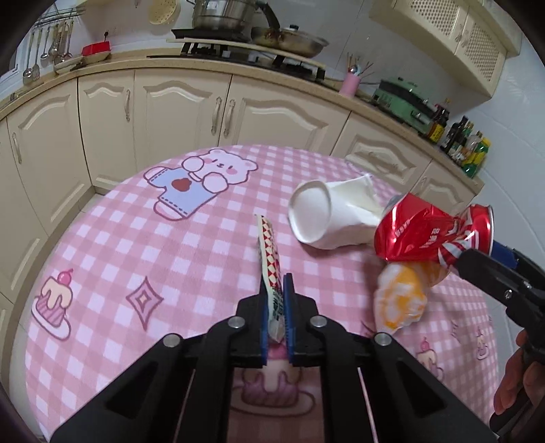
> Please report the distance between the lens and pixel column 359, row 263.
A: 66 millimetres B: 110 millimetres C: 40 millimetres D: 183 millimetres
D: 183 millimetres
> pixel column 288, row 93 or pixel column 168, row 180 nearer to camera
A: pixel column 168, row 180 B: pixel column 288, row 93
A: pixel column 168, row 180
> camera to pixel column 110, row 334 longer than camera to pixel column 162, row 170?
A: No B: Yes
A: No
